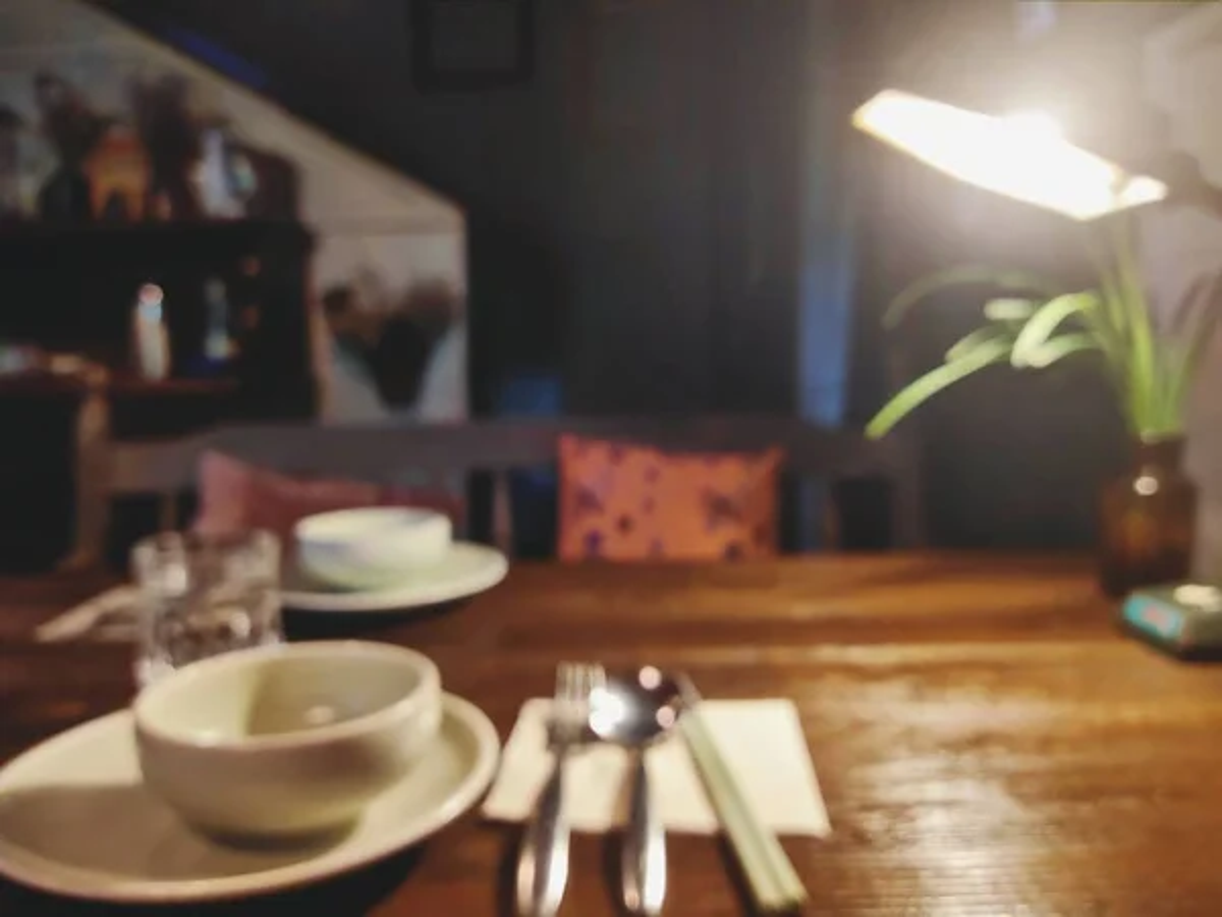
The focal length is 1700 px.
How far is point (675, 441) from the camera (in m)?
1.65
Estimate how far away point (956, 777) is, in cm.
74.6
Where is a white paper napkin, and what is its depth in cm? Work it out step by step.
Position in the image: (671, 773)
Edge pixels: (495, 781), (813, 769)
Size in pixels = sqrt((813 - 495)**2 + (781 - 769)**2) = 318 px
True size ~ 14.0 cm
Depth = focal length * true size / size in pixels = 1700 * 14.0 / 318 = 74.8 cm
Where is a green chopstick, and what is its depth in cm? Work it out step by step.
Position in the image: (740, 816)
Edge pixels: (679, 677), (787, 909)
Size in pixels = sqrt((787 - 679)**2 + (909 - 677)**2) = 256 px
True size ~ 10.2 cm
Depth = focal length * true size / size in pixels = 1700 * 10.2 / 256 = 67.7 cm
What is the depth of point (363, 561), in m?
1.00
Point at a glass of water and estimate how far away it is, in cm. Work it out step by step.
Position in the image: (204, 598)
Edge pixels: (139, 636), (278, 555)
Size in pixels = sqrt((278 - 139)**2 + (636 - 555)**2) = 161 px
True size ~ 8.9 cm
Depth = focal length * true size / size in pixels = 1700 * 8.9 / 161 = 94.0 cm
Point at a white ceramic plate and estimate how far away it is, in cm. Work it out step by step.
Position in the image: (410, 591)
Edge pixels: (284, 604), (508, 567)
Size in pixels = sqrt((508 - 284)**2 + (604 - 567)**2) = 227 px
True size ~ 13.8 cm
Depth = focal length * true size / size in pixels = 1700 * 13.8 / 227 = 103.3 cm
